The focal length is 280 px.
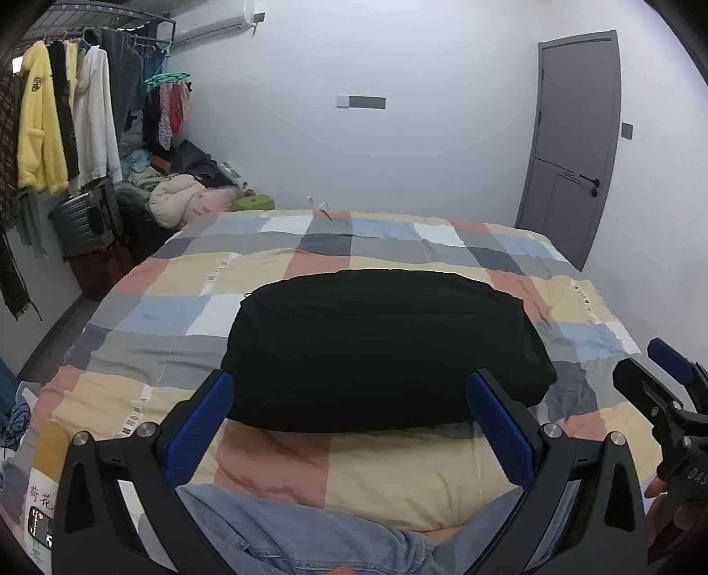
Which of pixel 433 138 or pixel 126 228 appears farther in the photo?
pixel 433 138

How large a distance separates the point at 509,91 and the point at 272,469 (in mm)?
2398

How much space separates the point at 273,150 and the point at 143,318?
1616 mm

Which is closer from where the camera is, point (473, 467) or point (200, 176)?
point (473, 467)

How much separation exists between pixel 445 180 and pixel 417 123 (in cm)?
47.4

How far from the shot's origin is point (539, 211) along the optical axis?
1652 mm

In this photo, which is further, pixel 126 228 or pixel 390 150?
pixel 390 150

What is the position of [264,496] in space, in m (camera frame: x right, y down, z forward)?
(-0.112, 0.263, 0.261)

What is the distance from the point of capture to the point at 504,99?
4.792 feet

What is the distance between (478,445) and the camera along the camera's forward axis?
322mm

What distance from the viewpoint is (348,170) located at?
1840 mm

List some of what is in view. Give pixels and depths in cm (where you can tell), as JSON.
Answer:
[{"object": "checked bed cover", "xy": [245, 269], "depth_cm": 70.4}, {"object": "black garment", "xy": [378, 346]}]

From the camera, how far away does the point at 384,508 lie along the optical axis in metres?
0.257

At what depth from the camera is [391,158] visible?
1.790 meters

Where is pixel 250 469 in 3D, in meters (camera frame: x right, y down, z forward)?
(-0.139, 0.246, 0.295)

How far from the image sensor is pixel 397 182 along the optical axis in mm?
1888

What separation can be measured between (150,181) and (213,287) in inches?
55.93

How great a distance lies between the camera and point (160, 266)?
2.296 ft
